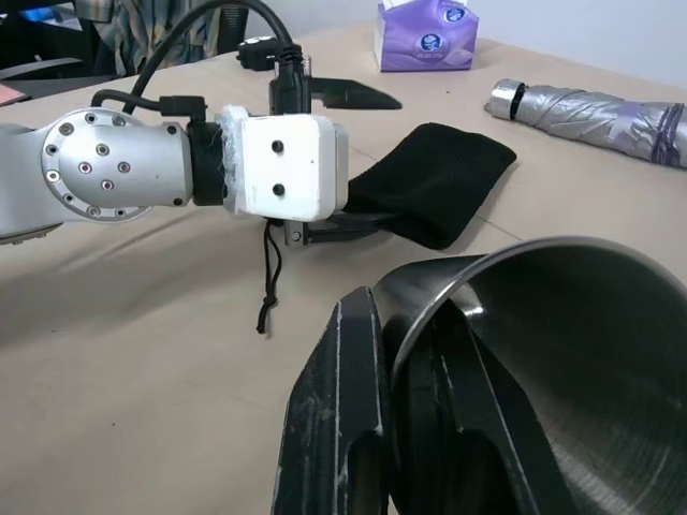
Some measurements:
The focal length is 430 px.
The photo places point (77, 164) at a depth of 8 inches.
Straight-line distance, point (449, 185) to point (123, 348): 10 inches.
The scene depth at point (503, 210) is 13 inches.
